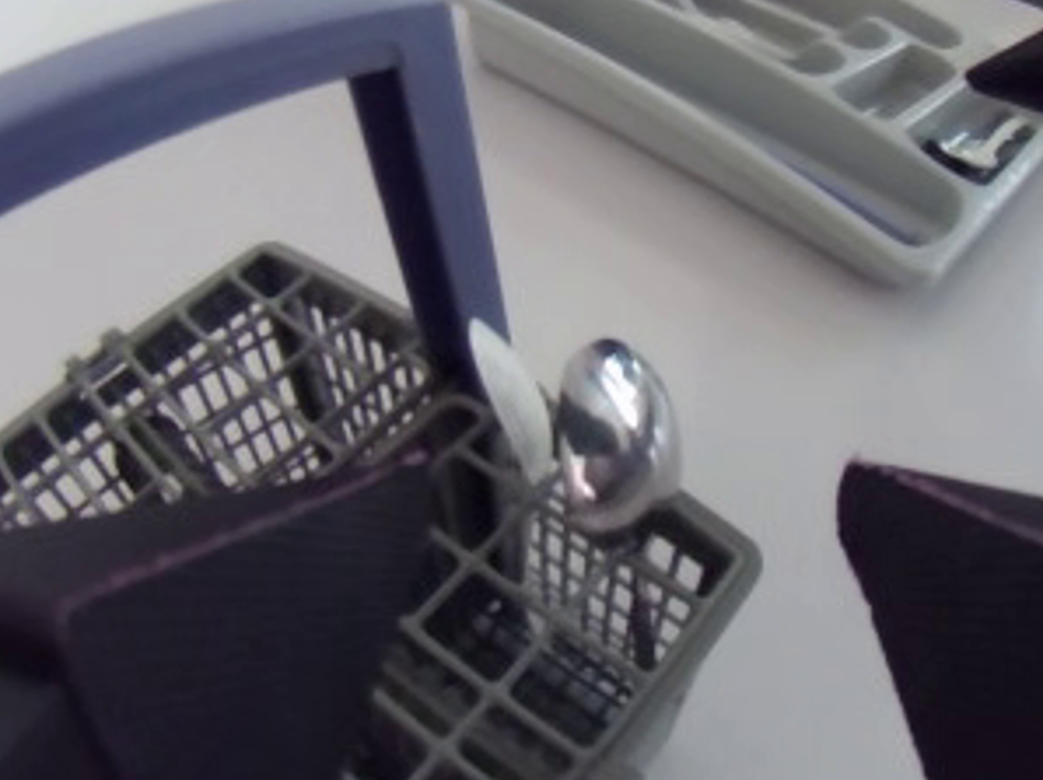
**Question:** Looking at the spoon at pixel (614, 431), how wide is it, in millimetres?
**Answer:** roughly 20 mm

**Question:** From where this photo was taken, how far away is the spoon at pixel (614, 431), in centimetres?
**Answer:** roughly 12.7 cm

